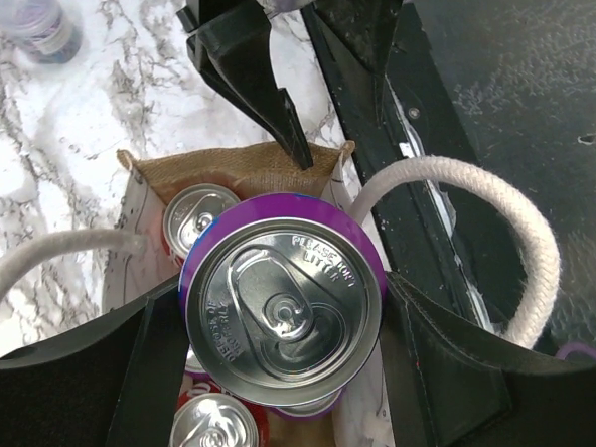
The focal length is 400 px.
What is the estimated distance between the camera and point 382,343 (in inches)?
5.34

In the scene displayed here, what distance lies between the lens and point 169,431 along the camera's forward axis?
4.63 inches

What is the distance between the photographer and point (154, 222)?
0.847 feet

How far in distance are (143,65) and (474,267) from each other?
395 mm

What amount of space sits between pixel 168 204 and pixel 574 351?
15.11 inches

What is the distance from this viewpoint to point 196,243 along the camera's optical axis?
4.54 inches

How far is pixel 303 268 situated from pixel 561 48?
0.507 m

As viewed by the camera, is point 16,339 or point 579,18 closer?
point 16,339

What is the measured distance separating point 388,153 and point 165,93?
0.238 m

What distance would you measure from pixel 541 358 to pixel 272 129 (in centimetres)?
15.6

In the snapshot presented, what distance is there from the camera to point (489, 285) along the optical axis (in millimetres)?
374

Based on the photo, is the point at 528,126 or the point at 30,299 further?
the point at 528,126

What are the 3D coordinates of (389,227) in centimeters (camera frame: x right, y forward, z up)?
(9.0, 38.7, -0.4)

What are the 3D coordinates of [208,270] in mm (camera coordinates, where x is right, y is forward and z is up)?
(-24, 108, -13)

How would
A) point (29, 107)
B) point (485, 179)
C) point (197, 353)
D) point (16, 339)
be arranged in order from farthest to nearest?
point (29, 107) → point (16, 339) → point (485, 179) → point (197, 353)

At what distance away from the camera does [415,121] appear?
41.7 centimetres

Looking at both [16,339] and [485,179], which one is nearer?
[485,179]

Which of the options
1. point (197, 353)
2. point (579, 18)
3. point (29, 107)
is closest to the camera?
point (197, 353)

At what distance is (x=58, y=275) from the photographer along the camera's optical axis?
357mm

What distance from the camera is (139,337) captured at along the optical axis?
0.314ft

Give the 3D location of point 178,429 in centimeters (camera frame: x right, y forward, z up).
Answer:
(-6.9, 22.4, -11.9)

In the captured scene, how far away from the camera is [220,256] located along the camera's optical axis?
108mm

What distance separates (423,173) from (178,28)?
1.240 ft
